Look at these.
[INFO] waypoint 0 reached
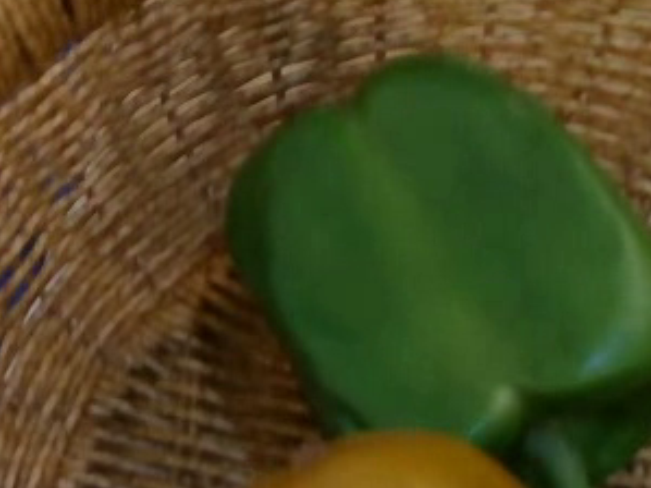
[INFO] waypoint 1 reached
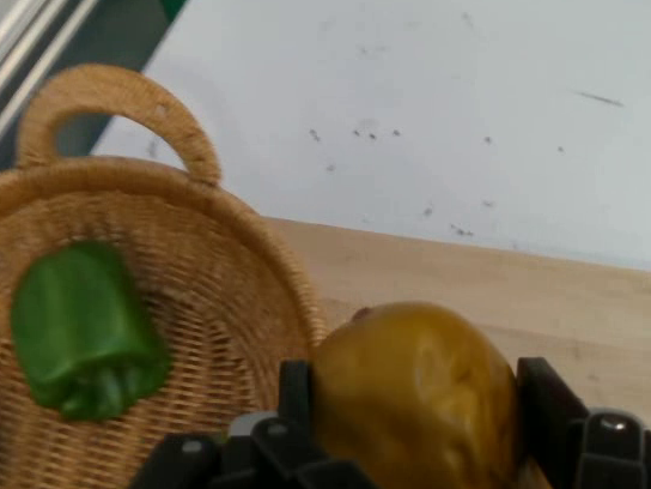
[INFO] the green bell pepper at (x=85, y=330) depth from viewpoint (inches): 13.7
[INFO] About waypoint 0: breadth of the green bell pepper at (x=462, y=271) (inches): 3.4
